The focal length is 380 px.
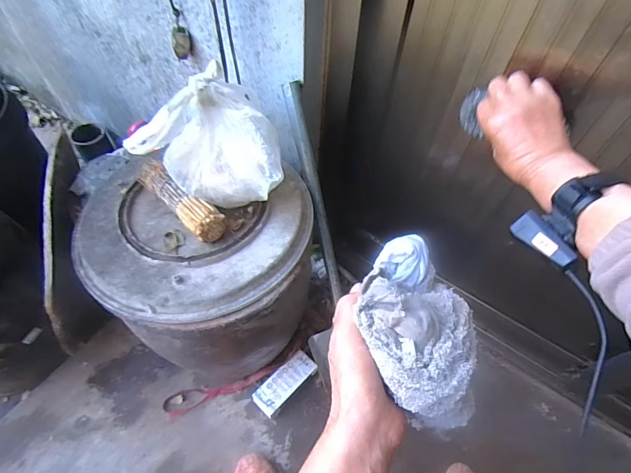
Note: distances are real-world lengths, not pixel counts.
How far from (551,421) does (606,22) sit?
68.7 centimetres

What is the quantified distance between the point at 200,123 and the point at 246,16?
0.539ft

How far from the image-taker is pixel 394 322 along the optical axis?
264 mm

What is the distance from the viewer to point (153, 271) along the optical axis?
45.4 centimetres

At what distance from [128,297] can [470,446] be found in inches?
26.41

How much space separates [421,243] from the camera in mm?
325

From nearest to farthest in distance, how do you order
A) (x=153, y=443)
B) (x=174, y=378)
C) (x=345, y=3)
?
(x=345, y=3), (x=153, y=443), (x=174, y=378)

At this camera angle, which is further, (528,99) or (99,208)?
(99,208)

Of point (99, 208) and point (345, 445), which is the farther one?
point (99, 208)

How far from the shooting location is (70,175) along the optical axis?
0.783 metres

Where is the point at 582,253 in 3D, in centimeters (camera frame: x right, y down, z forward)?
(24.3, 1.5, 34.8)

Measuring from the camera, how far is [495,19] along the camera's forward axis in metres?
0.421

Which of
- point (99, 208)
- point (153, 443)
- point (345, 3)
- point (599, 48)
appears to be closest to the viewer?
point (599, 48)

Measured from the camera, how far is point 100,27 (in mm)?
681

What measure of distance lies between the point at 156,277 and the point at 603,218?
45.3 cm

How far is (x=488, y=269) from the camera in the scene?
0.749 meters

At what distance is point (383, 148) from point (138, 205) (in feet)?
1.283

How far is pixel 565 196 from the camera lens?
1.166 feet

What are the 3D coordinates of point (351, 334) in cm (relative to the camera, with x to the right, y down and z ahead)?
(2.6, 7.1, 27.8)

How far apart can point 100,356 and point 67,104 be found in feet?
2.281

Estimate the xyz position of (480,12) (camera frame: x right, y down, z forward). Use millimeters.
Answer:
(183, -249, 425)

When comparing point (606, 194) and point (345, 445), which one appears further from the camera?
point (606, 194)

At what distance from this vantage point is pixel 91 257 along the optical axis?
468 mm
